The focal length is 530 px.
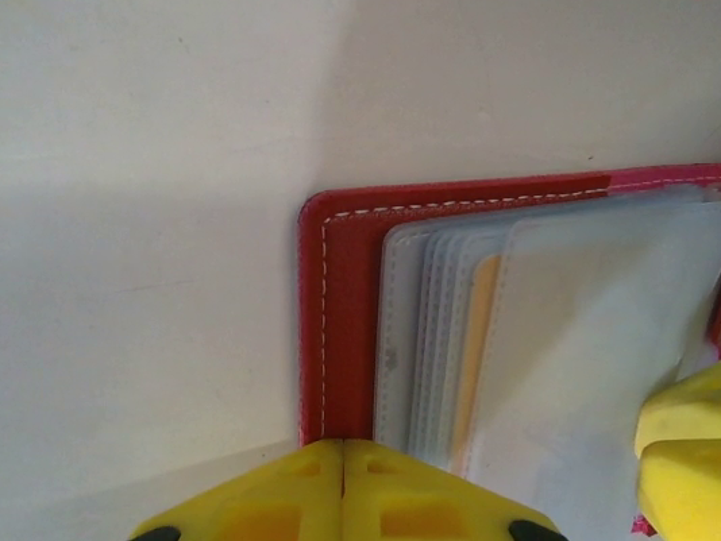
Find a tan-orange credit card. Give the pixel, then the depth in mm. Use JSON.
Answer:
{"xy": [475, 325], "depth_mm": 89}

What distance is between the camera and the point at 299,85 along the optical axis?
7.0 cm

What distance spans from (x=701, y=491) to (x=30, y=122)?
0.373 ft

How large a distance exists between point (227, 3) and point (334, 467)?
65mm

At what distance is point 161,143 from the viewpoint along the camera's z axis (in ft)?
0.21

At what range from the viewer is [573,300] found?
0.10 meters

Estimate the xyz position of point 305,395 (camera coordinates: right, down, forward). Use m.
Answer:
(-0.009, 0.021, 0.087)

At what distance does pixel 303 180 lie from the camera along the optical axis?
2.96 inches

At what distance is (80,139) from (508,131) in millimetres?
64

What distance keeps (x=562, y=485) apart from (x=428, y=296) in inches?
2.46

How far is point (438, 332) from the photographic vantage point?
8.6 centimetres

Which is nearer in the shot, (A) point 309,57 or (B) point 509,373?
(A) point 309,57

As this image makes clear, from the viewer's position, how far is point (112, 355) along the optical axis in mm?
72

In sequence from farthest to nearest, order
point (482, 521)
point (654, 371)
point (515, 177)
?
1. point (654, 371)
2. point (515, 177)
3. point (482, 521)

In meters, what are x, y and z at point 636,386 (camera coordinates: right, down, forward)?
(0.059, 0.025, 0.116)

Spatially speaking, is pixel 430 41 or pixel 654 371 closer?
pixel 430 41

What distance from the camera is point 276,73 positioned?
6.8 cm

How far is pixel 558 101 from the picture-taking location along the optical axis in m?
0.09
